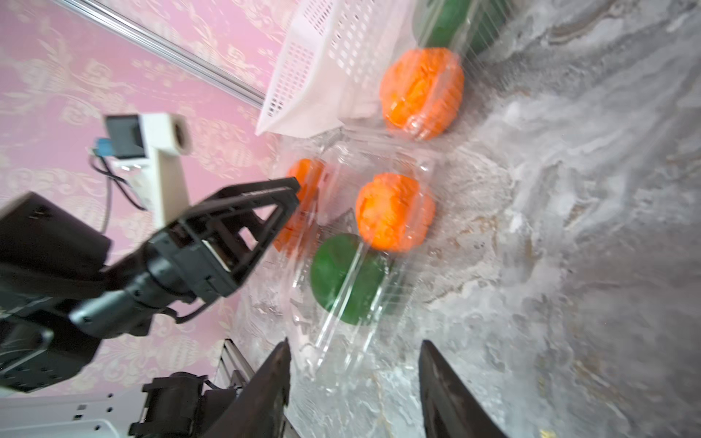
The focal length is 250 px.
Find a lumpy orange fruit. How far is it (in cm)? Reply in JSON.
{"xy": [395, 212], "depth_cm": 18.5}
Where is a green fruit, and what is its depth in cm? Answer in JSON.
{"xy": [337, 251], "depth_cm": 19.9}
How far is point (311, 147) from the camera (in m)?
0.530
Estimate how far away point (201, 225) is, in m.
0.182
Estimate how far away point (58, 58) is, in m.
0.596
